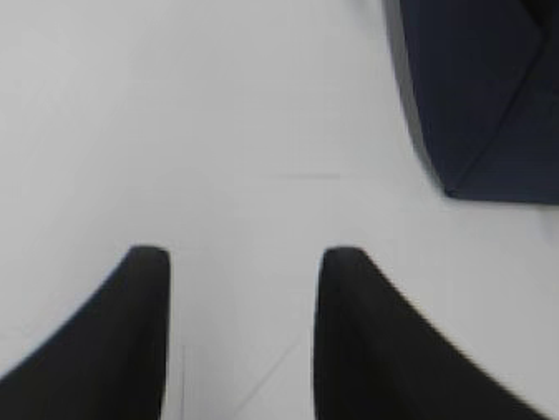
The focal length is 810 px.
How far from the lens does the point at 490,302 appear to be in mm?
345

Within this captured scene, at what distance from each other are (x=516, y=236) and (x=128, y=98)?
0.19 metres

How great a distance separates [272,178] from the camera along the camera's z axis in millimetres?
371

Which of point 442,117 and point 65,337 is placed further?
point 442,117

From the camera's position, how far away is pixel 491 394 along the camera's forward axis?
0.08 metres

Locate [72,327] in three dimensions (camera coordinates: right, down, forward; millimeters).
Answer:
(-23, 13, 91)

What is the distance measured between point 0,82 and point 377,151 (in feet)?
0.63

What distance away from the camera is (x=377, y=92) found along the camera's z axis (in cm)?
39.4

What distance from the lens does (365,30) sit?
16.26 inches

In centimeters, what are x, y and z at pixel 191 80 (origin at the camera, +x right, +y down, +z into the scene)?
(-4.4, -6.5, 40.2)

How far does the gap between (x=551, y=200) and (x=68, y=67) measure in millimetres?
242

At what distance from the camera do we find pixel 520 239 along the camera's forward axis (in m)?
0.36

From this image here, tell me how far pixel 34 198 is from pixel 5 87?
0.07m

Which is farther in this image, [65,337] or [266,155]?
[266,155]

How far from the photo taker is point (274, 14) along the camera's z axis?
422 millimetres

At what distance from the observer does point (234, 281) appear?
346 mm

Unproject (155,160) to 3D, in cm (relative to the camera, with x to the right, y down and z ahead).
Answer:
(-5.8, -2.3, 37.8)

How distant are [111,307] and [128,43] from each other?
34.0 centimetres

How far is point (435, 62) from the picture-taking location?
1.265ft

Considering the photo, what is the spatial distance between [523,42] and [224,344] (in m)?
0.17
